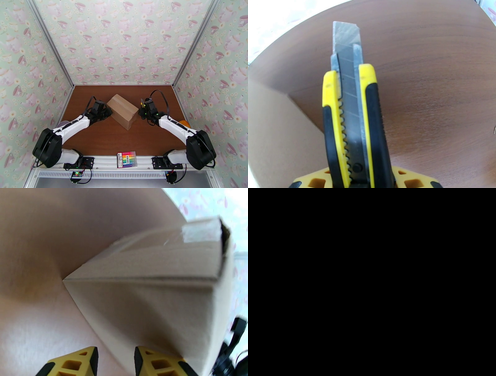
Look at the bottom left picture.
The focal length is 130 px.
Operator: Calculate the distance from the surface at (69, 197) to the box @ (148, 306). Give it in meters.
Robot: Around 0.193 m.
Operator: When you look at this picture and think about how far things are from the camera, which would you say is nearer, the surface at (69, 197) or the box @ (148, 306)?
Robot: The box @ (148, 306).
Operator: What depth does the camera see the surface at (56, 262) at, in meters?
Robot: Around 0.154 m.
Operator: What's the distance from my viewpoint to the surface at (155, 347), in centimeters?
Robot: Around 7.8 cm.
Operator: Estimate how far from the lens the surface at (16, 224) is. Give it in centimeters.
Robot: Around 11.2 cm.
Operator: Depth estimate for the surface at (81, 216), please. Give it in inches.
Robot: Around 6.7 in.
